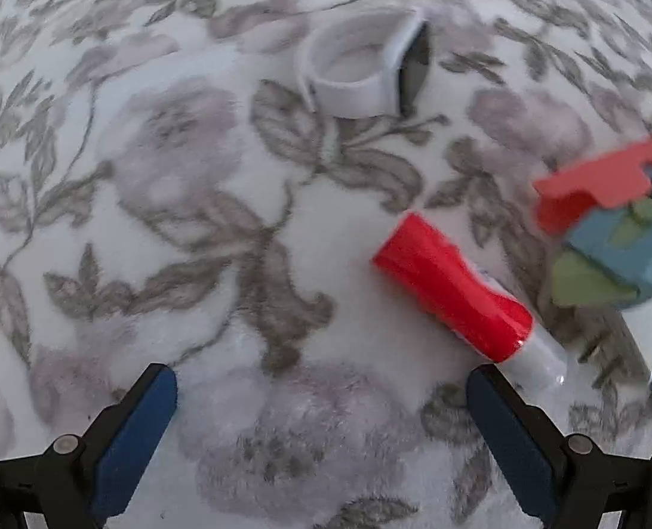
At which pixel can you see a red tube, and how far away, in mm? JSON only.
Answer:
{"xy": [459, 291], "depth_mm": 98}

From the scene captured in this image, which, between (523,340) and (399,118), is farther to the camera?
(399,118)

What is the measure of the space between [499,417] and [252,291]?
86mm

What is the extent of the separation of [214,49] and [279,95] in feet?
0.15

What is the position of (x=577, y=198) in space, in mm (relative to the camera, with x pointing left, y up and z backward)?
(-90, 24, -107)

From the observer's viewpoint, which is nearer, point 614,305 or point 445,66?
point 614,305

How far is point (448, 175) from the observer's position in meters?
0.13

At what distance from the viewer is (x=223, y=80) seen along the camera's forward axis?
142 mm

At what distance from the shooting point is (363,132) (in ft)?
0.44

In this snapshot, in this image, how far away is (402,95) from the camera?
12.3 centimetres

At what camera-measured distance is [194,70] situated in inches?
5.67

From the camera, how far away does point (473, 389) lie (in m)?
0.10

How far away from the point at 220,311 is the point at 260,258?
0.02m

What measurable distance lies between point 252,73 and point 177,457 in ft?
0.51

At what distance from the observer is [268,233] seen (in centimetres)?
12.4

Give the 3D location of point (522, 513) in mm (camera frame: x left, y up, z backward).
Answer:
(-72, -91, -96)

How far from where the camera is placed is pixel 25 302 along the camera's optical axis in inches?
4.58

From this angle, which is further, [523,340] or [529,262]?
[529,262]
